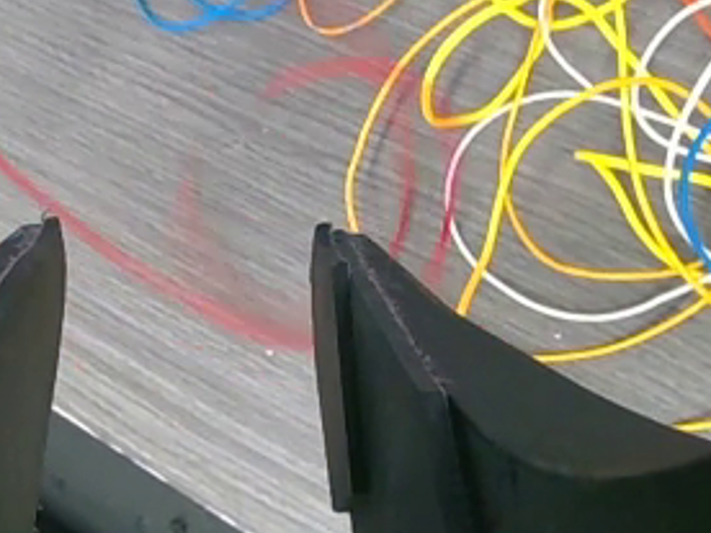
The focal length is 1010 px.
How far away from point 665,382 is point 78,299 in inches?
7.74

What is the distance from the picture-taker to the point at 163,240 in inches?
13.97

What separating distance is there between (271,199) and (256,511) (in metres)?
0.105

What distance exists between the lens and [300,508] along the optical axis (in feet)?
1.136

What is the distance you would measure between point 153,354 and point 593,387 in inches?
5.73

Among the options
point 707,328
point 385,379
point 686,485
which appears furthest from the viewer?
point 707,328

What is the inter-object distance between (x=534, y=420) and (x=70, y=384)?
30.4cm

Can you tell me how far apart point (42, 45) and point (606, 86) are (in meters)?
0.201

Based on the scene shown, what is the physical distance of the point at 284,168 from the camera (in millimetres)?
346

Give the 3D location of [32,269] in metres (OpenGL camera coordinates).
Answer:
(-0.040, -0.001, -0.122)

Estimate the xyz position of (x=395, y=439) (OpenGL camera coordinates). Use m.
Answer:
(0.003, -0.016, -0.100)

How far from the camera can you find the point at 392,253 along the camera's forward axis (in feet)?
1.114

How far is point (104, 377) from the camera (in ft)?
1.179

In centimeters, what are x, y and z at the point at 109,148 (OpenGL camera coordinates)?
(-8.9, 4.3, -35.8)

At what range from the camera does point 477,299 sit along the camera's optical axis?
13.19 inches

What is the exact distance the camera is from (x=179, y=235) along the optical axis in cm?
35.4

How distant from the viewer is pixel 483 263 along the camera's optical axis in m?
0.334

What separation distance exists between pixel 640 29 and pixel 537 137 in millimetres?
46

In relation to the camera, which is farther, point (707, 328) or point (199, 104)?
point (199, 104)

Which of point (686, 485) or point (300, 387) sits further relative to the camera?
point (300, 387)

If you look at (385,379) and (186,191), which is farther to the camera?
(186,191)

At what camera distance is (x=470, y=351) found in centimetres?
10.1

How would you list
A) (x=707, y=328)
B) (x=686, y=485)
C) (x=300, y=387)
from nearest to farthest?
1. (x=686, y=485)
2. (x=707, y=328)
3. (x=300, y=387)
